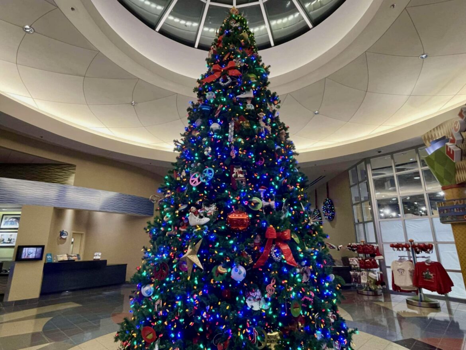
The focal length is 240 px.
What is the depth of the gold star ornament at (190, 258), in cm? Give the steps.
Endpoints: (201, 239), (188, 278)
Real span ~ 35.0 cm
Span in the image = sqrt((201 - 188)**2 + (278 - 239)**2) = 41 px
Depth = focal length * real span / span in the image = 240 * 35.0 / 41 = 204.9 cm
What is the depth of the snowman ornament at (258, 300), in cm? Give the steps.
Endpoints: (252, 290), (264, 309)
Real span ~ 18.6 cm
Span in the image = sqrt((264 - 252)**2 + (309 - 290)**2) = 22 px
Depth = focal length * real span / span in the image = 240 * 18.6 / 22 = 202.9 cm
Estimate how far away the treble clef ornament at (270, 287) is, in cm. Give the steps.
Endpoints: (271, 279), (271, 295)
Real span ~ 13.6 cm
Span in the image = 295 - 279 = 16 px
Depth = focal length * real span / span in the image = 240 * 13.6 / 16 = 204.0 cm
